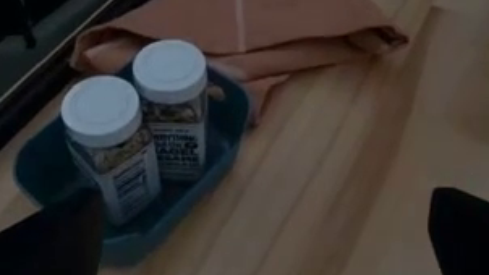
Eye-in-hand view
- gripper opening for the lid at (172, 60): 4.4 cm
- d(the blue tray at (49, 178), the lid at (172, 60)): 12.7 cm
- depth at the lid at (172, 60): 32.4 cm
